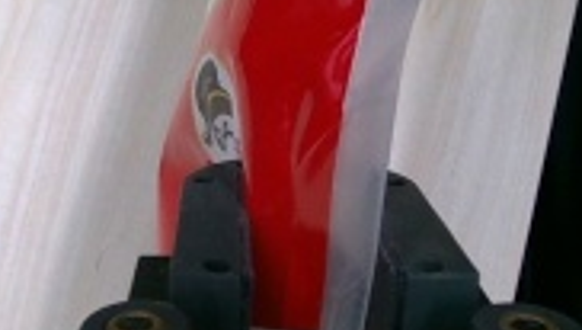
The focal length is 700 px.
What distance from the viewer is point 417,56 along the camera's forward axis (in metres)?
0.334

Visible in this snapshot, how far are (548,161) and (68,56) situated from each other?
280mm

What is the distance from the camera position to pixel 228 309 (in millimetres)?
82

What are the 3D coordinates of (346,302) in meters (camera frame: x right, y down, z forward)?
(0.007, 0.019, 0.094)

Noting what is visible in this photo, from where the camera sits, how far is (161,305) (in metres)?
0.078

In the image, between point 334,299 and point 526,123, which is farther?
point 526,123

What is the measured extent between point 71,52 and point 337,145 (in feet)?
0.863

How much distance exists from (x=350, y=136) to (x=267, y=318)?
0.096 ft

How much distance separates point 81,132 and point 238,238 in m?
0.242

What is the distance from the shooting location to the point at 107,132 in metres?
0.316

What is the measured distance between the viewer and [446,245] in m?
0.091

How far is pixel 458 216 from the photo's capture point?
31.4cm

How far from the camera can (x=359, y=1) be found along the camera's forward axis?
0.090m

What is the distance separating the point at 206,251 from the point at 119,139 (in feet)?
0.783

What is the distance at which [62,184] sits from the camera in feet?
1.012

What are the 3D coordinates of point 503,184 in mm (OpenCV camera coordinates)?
(95, 9, 319)

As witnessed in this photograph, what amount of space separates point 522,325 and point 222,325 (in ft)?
0.114

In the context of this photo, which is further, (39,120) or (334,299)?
(39,120)

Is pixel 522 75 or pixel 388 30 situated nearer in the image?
pixel 388 30

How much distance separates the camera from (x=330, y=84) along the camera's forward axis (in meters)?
0.091

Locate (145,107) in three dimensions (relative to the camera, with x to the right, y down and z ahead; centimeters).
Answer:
(-6.7, -2.6, 32.1)
